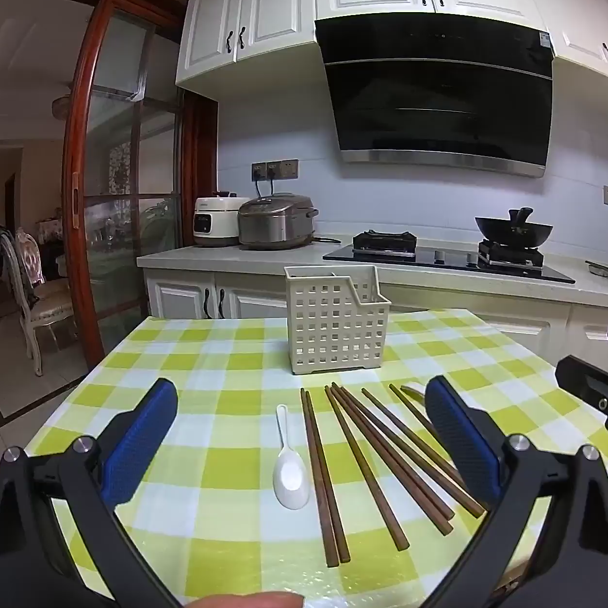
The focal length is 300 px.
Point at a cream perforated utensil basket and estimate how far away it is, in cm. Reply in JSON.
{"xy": [336, 306], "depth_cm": 41.0}
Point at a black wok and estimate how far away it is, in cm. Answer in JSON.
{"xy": [519, 234], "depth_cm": 74.1}
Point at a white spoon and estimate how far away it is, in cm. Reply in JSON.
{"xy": [290, 479], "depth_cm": 22.8}
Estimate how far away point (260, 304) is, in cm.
94.5
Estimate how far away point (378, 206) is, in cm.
127.3
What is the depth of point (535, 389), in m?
0.34
